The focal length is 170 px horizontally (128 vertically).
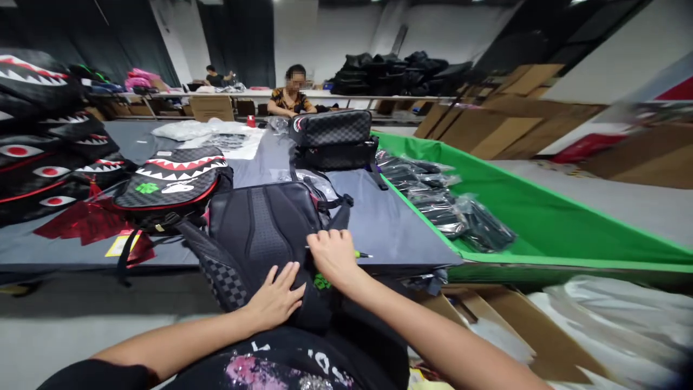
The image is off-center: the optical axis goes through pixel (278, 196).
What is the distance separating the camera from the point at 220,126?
1.443 metres

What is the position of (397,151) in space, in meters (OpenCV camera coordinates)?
(1.341, -0.669, 1.920)

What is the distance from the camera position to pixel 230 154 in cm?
105.5

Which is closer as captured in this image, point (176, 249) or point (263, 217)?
point (263, 217)

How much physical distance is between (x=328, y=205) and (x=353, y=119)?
523 mm

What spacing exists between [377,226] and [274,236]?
0.365 m

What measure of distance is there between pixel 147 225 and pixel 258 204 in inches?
13.76

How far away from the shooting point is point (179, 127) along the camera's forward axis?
1293mm

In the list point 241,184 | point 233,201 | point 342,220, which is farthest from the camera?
point 241,184

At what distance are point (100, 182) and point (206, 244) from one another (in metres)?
0.703

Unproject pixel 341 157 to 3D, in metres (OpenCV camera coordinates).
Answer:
(0.319, -0.255, 0.850)

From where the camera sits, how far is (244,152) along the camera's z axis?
1.094 meters

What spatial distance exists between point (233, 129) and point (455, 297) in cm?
204.8

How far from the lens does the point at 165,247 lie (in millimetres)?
520

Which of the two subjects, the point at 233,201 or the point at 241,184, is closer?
the point at 233,201

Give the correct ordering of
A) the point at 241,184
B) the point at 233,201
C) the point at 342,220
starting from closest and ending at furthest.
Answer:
1. the point at 342,220
2. the point at 233,201
3. the point at 241,184

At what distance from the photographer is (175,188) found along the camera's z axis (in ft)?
1.917

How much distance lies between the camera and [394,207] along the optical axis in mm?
655

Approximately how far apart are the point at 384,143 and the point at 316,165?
66.61 inches

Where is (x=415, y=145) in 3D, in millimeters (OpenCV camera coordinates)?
(1531, -747, 1895)

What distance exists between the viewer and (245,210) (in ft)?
1.530

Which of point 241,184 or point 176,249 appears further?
point 241,184

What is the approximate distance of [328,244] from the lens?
31.7 cm
